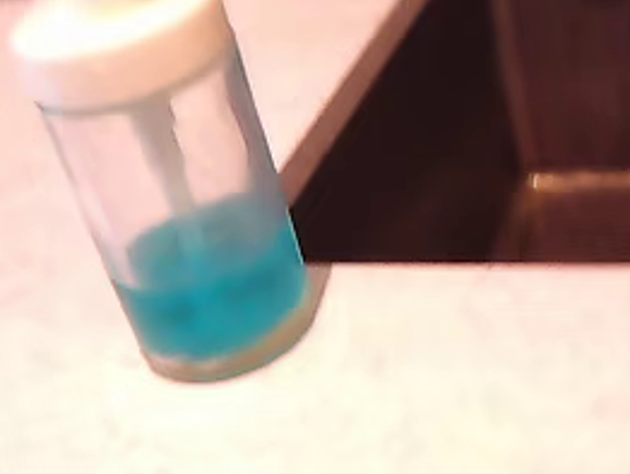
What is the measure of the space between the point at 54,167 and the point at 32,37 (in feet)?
0.716

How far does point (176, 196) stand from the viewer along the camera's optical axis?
0.306 metres

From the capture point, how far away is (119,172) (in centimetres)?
30.0

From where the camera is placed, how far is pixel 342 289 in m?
0.370

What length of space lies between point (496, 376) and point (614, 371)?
32mm

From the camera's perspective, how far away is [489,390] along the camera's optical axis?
310 millimetres

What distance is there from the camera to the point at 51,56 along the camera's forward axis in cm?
28.5

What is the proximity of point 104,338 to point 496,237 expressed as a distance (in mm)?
409

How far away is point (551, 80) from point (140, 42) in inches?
19.99

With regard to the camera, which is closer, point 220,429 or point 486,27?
point 220,429

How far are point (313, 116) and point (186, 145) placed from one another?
0.192 m

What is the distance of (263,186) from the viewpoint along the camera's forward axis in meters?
0.325

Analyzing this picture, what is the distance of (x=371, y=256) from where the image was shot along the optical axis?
0.549 m

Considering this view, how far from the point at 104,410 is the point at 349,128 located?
0.751 feet

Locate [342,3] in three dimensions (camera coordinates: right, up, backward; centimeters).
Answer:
(1.4, 12.5, -59.6)

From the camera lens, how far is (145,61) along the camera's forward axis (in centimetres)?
28.5

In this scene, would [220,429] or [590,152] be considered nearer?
[220,429]

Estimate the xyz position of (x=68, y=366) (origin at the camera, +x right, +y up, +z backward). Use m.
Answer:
(-0.084, -0.044, -0.369)

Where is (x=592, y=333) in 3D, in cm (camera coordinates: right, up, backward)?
(8.1, -2.8, -32.1)

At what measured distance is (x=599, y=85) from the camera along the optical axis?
738 mm
